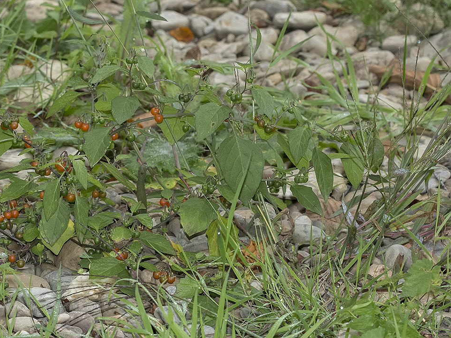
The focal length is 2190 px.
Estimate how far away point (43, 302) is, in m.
2.017
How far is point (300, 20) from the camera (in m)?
2.648
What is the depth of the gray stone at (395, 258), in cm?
206.4
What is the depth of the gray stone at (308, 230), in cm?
211.6
